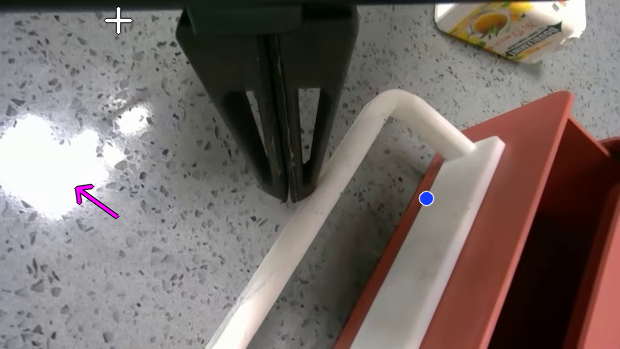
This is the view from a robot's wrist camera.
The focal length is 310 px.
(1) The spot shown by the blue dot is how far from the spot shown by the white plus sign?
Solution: Straight line: 6.3 inches.
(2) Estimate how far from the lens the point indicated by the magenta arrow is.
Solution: That's 4.9 inches.
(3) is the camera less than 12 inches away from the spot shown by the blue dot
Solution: Yes.
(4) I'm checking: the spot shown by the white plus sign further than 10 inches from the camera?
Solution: No.
